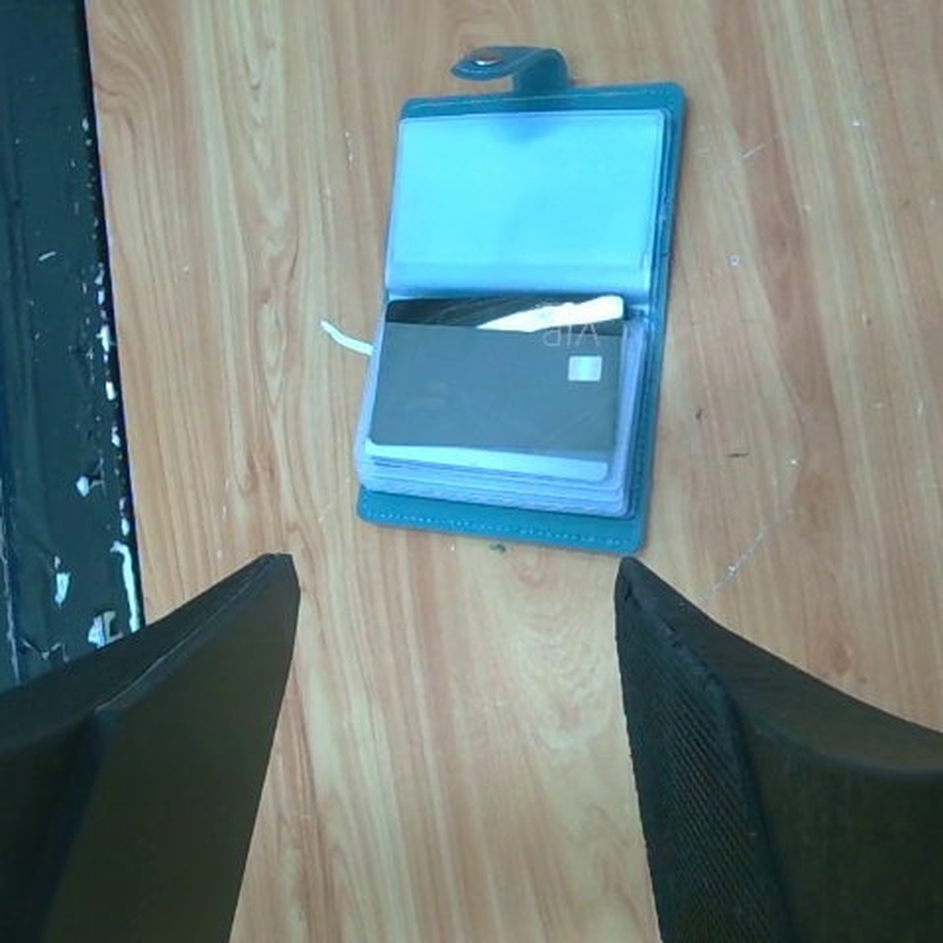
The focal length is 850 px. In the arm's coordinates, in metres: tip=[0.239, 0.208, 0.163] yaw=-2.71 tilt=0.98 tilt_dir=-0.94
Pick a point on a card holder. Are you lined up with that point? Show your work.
Card holder: at (537, 166)
Spot straight below the gripper: (584, 557)
Gap right in the picture: about -0.012 m
Gap up in the picture: about 0.134 m
Picture right, in the arm's axes = (cos(yaw), sin(yaw)) = (cos(-2.71), sin(-2.71)) = (-0.908, -0.418)
Picture up, in the arm's axes = (-sin(yaw), cos(yaw)) = (0.418, -0.908)
Move = gap right * picture right + gap up * picture up = -0.012 * (-0.908, -0.418) + 0.134 * (0.418, -0.908) = (0.067, -0.117) m
New position = tip + move = (0.239, 0.208) + (0.067, -0.117) = (0.306, 0.091) m
Distance to move = sqrt(0.067^2 + (-0.117)^2) = 0.135 m
Lined up (within 0.02 m)? 0.135 >= 0.02, so no
